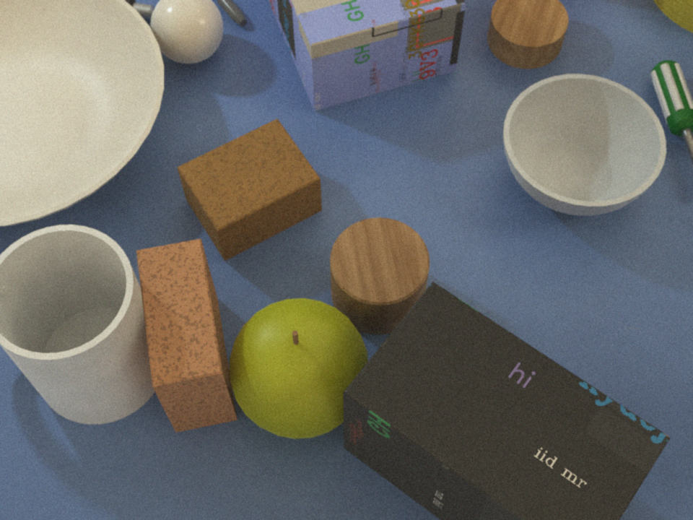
**Question:** How far into the scene is the cylinder at pixel (527, 32), counting from the camera in cm? Round it. Spell it out.
**Answer:** Fifty-seven centimetres

**Question:** I need the actual distance from the screwdriver at pixel (675, 100) to the cylinder at pixel (527, 32), not the on-screen one. [cm] Round it. Spell it out.
**Answer:** Nine centimetres

**Question:** Determine the distance from the box at pixel (251, 188) to point (109, 32). [cm] Round it. Spell it out.
**Answer:** Fifteen centimetres

**Question:** Estimate the camera's range to point (146, 227). [cm] Round it. Spell it out.
**Answer:** Fifty-three centimetres

**Question:** depth of point (128, 248)
[cm] Round it. Spell it out.
**Answer:** Fifty-two centimetres

**Question:** Tell me how far into the scene the screwdriver at pixel (675, 100) sits, measured from the camera. [cm] Round it. Spell it out.
**Answer:** Fifty-five centimetres

